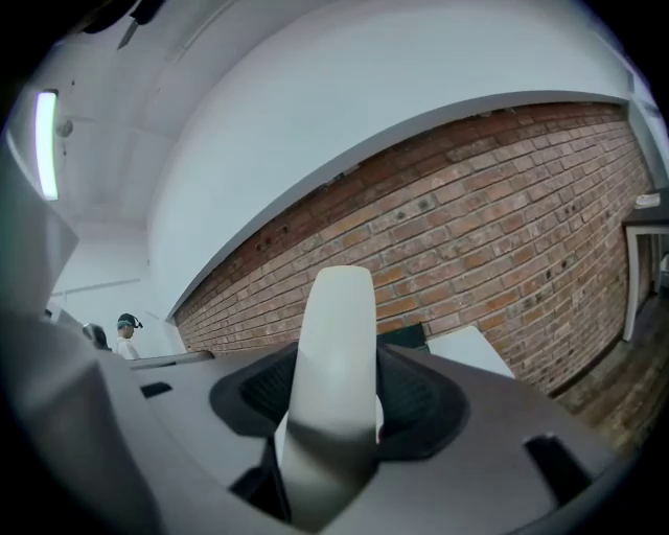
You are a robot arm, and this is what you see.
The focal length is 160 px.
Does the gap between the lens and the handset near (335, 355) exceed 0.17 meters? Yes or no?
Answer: no
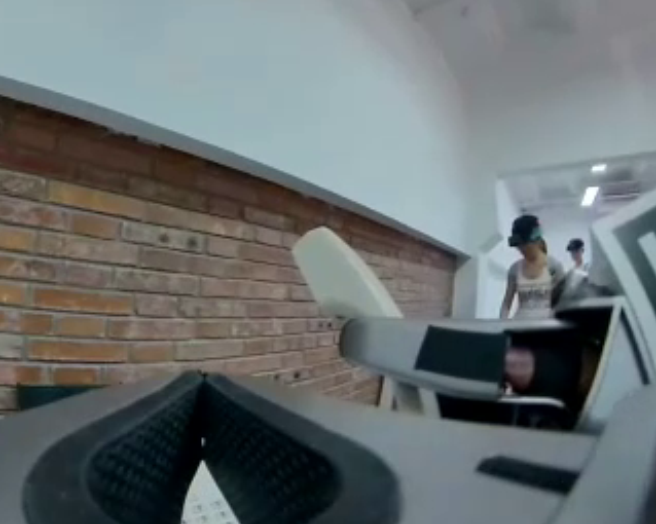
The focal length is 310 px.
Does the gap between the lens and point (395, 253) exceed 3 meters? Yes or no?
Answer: no
